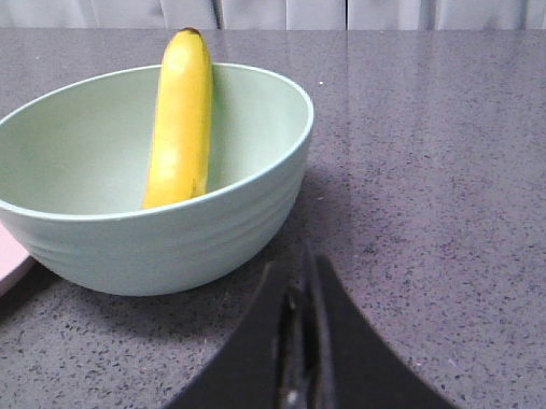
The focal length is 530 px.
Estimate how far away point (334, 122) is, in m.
0.525
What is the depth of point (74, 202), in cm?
37.2
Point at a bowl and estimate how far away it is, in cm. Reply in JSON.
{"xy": [153, 252], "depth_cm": 25.9}
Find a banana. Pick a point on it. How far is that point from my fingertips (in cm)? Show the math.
Where the fingertips would meet: at (303, 300), depth ≈ 11.7 cm
Banana: at (180, 125), depth ≈ 35.4 cm
Forward = object depth − fingertip depth = 35.4 − 11.7 = 23.7 cm
Right of the fingertips ≈ -7.6 cm
Down from the fingertips ≈ -5.2 cm
Straight-line distance = √(forward² + right² + down²) = √(23.7² + (-7.6)² + (-5.2)²) = 25.4 cm
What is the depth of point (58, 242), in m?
0.256
